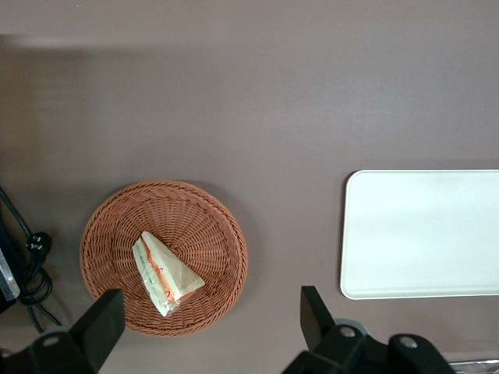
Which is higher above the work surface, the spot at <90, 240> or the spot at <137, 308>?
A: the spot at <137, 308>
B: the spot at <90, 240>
B
